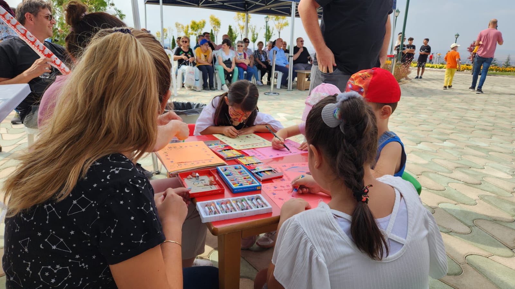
The point at (72, 164): less than 1.2m from camera? Return a boolean. Answer: True
If you measured from the camera, would the child wearing red cap at (383, 109) or the hair tie at (335, 110) be closer? Answer: hair tie
Find the distance between the pink bucket hat and the camera. In m, please. Digits only. Answer: 1.72
Depth reading at the box of oil pastels at (233, 207)? In m, please. Digits only. Answer: 1.04
Let me know the depth of the point at (341, 49). In m, please. Digits only. Answer: 1.82
Which one is closer up, the red baseball cap at (375, 86) or the point at (484, 248)? Answer: red baseball cap at (375, 86)
Find the depth of the point at (341, 162). In m, please. Digits only. Answer: 0.87
